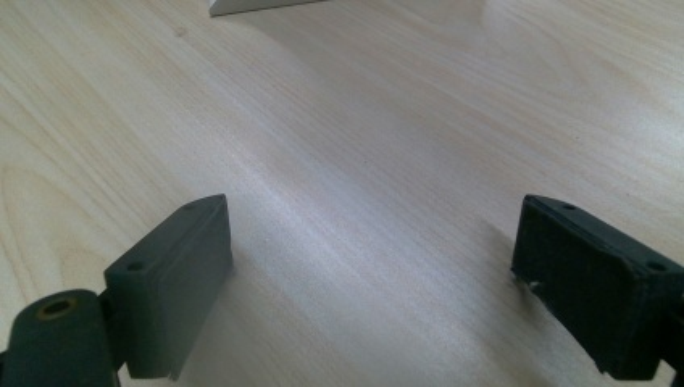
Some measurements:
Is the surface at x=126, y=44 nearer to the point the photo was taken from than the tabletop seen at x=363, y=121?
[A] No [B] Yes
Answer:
[A]
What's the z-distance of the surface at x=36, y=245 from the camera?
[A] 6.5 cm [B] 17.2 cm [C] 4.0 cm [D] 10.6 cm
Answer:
[D]
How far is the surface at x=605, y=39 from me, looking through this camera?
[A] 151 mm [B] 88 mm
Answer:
[A]
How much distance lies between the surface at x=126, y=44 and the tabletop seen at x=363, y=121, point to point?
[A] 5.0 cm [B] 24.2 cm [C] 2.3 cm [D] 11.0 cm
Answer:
[D]
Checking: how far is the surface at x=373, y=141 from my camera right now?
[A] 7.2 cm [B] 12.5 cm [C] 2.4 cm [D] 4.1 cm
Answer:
[B]
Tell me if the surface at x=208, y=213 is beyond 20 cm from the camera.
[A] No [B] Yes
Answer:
[A]
